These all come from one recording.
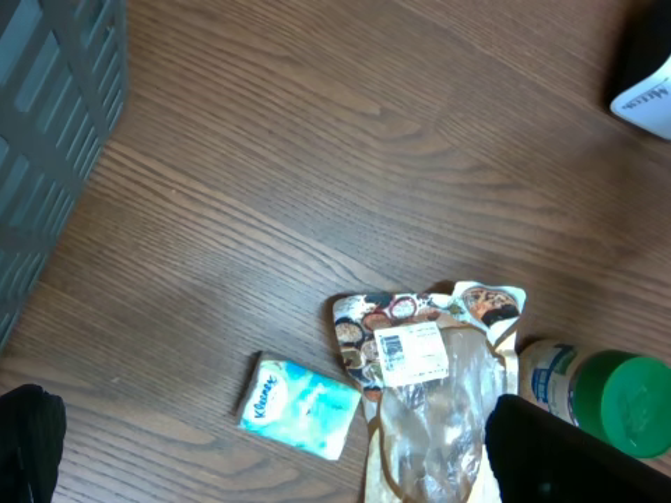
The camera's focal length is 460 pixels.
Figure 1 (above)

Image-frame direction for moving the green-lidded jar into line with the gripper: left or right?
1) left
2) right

1

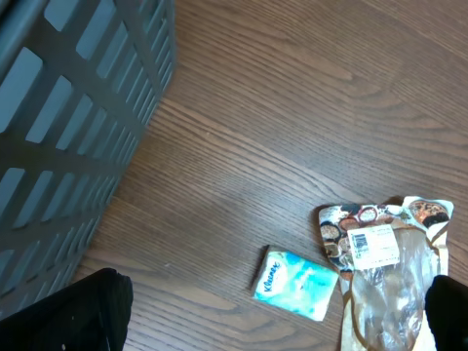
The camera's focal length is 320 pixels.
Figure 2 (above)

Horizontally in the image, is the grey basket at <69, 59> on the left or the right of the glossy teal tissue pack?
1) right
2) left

2

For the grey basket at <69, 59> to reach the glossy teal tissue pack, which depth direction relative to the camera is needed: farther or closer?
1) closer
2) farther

2

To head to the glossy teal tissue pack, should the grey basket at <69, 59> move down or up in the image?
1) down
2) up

1

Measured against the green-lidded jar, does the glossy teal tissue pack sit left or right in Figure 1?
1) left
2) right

1

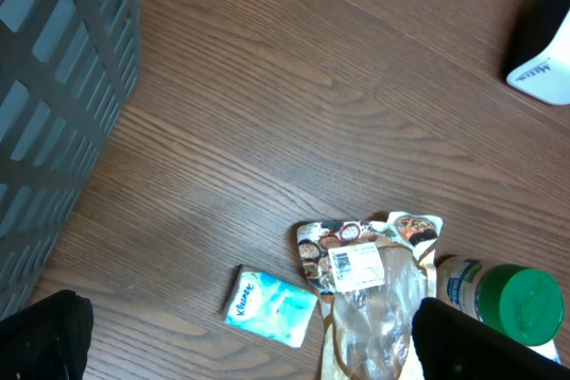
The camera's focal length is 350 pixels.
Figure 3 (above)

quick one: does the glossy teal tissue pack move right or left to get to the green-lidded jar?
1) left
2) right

2

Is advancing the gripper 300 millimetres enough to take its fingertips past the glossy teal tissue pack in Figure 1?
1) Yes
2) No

1

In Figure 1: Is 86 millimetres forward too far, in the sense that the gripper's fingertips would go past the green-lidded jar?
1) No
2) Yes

1

